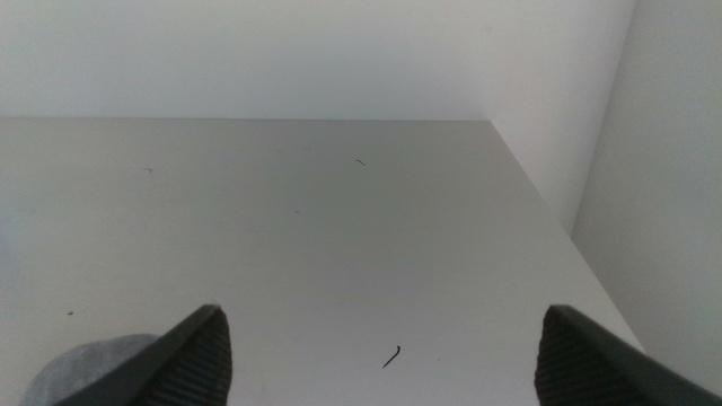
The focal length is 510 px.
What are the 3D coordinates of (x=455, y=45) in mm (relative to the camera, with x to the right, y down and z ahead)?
(113, -187, 613)

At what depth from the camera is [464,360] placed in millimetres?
318

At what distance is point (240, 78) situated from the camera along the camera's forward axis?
613 mm

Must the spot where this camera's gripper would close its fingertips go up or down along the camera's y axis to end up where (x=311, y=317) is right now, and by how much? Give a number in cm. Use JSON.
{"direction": "down", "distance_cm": 4.7}

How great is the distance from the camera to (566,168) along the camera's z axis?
2.373 ft

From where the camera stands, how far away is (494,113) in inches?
26.24

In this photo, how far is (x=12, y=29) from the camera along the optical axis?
56.0 centimetres

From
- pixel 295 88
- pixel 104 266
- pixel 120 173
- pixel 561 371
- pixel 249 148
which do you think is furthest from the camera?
pixel 295 88

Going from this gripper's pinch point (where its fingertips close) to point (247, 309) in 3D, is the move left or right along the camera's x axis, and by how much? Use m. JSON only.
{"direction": "left", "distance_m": 0.084}

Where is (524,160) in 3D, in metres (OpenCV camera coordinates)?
(0.226, -0.057, 0.709)

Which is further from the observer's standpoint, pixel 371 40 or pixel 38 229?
pixel 371 40

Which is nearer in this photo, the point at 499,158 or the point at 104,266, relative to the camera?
the point at 104,266

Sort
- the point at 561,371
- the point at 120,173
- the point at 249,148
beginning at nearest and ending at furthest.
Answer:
the point at 561,371
the point at 120,173
the point at 249,148

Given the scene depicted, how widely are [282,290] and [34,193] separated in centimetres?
26.8

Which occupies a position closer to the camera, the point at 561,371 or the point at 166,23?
the point at 561,371

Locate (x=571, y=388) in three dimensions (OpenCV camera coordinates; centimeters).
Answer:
(4.2, 3.7, 10.2)

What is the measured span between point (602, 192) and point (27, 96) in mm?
729

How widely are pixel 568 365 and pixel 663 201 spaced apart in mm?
542

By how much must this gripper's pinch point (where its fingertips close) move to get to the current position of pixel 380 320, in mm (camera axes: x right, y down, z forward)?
(7, 49, 227)

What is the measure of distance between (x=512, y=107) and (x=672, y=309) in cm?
29.7

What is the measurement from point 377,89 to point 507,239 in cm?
28.3

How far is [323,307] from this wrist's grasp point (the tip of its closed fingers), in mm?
243

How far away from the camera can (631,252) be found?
625 mm

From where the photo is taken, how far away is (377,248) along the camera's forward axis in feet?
1.371

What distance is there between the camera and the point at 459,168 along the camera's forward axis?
55.0cm

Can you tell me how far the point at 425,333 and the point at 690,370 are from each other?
0.355 m

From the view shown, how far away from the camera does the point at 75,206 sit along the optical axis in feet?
1.480
